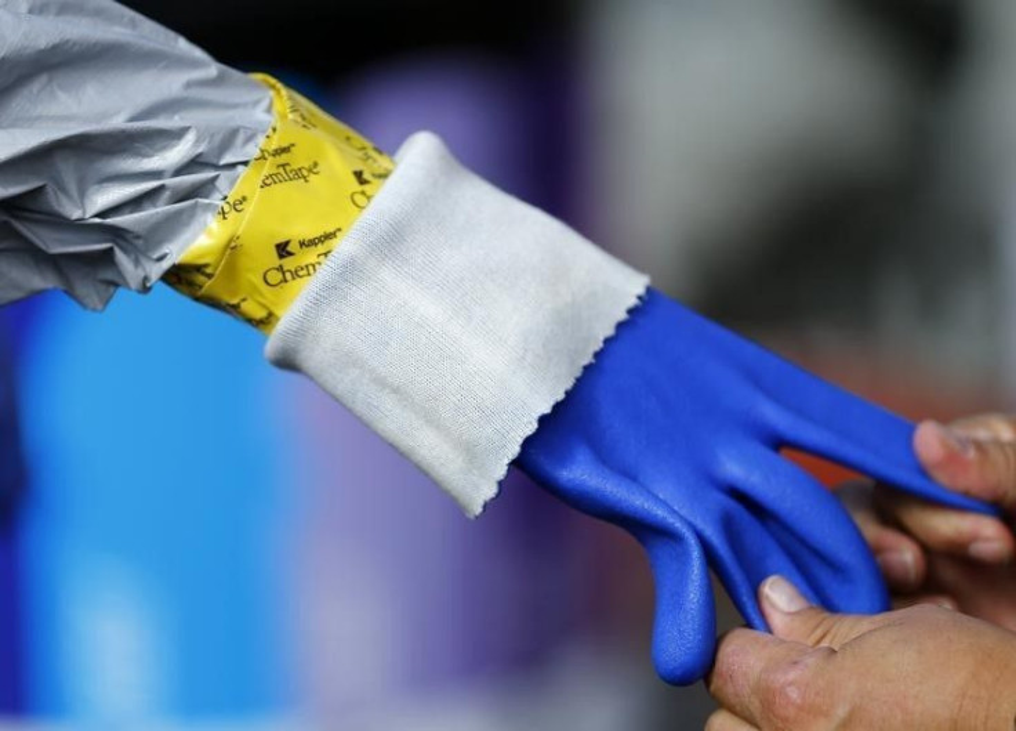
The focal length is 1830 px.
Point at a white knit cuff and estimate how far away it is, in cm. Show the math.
Position in the image: (453, 318)
Edges: (323, 387), (594, 246)
Size in pixels = √((594 - 323)² + (387 - 246)²) = 305 px
Physical size ≈ 11.4 cm
Distance = focal length · physical size / size in pixels = 1830 · 11.4 / 305 = 68.4 cm
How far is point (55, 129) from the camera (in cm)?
65.5
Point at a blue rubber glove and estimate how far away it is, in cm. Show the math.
Position in the image: (721, 473)
Edges: (572, 390), (886, 597)
Size in pixels = √((886 - 572)² + (597 - 390)²) = 376 px
Physical size ≈ 14.8 cm
Distance = focal length · physical size / size in pixels = 1830 · 14.8 / 376 = 72.0 cm
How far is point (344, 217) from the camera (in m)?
0.688
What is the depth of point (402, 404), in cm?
68.3
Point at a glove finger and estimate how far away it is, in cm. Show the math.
Position in the image: (862, 441)
Edges: (793, 400), (994, 513)
Size in pixels = √((994 - 793)² + (513 - 400)²) = 231 px
Physical size ≈ 9.6 cm
Distance = focal length · physical size / size in pixels = 1830 · 9.6 / 231 = 76.1 cm
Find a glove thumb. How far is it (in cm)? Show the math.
Position in the image: (682, 608)
Edges: (677, 535), (686, 684)
Size in pixels = √((686 - 677)² + (684 - 535)²) = 149 px
Physical size ≈ 5.5 cm
Distance = focal length · physical size / size in pixels = 1830 · 5.5 / 149 = 67.6 cm
